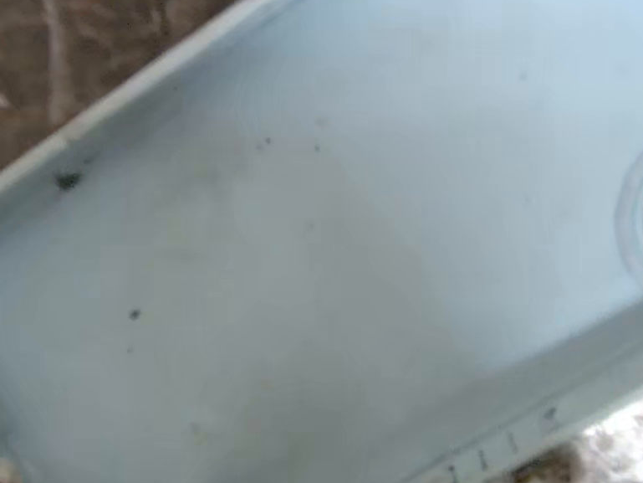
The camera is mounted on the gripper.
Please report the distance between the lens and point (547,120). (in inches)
about 3.2 in
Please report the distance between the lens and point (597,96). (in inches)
about 3.2 in
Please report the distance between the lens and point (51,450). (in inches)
about 4.1 in
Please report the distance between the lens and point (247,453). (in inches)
about 3.9 in
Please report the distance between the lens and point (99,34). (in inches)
about 3.4 in
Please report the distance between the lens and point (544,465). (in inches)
about 3.8 in
